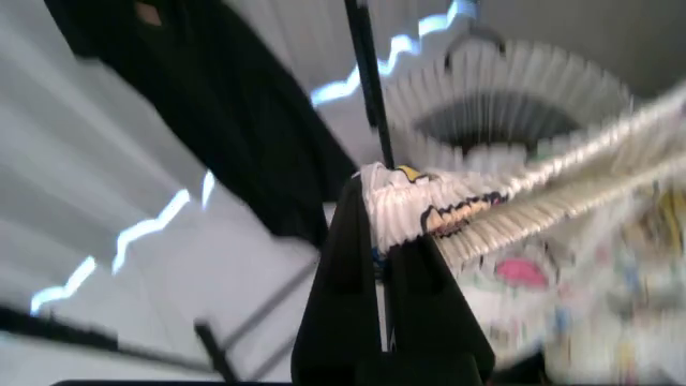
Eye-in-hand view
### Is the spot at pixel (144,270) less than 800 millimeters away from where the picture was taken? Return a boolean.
false

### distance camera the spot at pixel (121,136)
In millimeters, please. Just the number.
1141

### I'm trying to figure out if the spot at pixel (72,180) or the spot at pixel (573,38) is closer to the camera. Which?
spot at pixel (72,180)

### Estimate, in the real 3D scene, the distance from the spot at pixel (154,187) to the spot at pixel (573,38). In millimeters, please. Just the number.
1739

